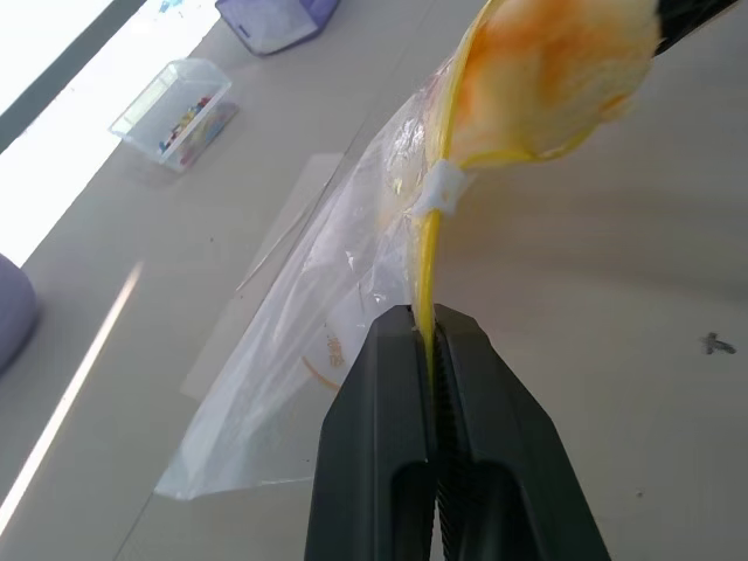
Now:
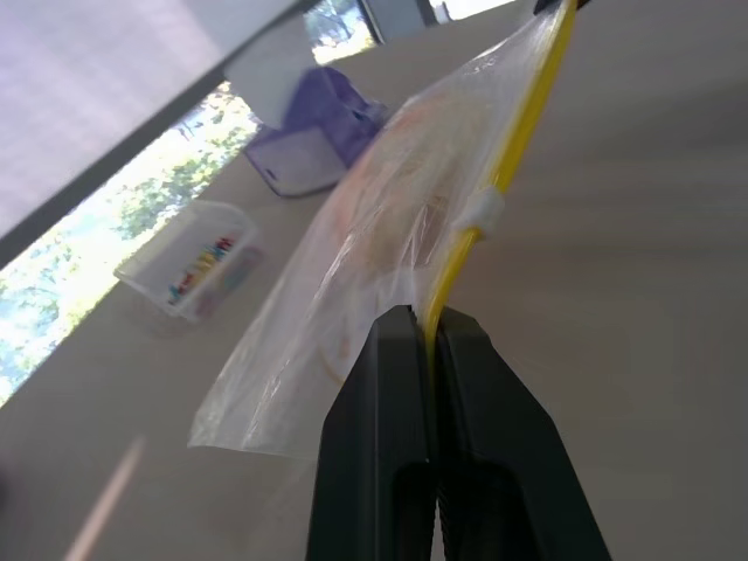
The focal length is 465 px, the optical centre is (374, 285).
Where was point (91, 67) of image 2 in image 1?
out of view
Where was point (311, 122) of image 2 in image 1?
out of view
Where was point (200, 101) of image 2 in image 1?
out of view
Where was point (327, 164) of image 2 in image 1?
[298, 18]
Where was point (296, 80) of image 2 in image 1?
out of view
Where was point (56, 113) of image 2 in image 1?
out of view
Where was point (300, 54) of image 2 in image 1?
out of view
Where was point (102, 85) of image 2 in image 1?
out of view
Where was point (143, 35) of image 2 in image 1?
out of view
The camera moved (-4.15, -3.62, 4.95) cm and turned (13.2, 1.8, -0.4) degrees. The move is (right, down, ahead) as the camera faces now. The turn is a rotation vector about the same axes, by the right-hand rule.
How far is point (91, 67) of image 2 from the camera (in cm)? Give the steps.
In image 1: out of view, so can't triangulate
Depth by eye ~ 67.3 cm
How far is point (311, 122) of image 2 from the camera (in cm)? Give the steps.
In image 1: out of view, so can't triangulate
Depth by eye ~ 39.7 cm
